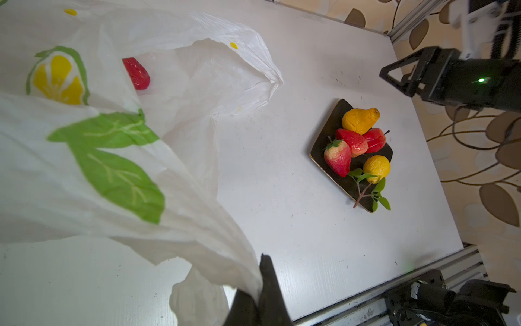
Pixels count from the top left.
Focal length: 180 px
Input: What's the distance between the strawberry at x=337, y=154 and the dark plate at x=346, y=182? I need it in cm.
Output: approx. 7.3 cm
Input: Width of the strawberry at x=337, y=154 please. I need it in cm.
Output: approx. 5.6 cm
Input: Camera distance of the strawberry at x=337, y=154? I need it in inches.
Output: approx. 15.0 in
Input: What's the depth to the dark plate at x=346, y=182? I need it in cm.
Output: approx. 41.1 cm
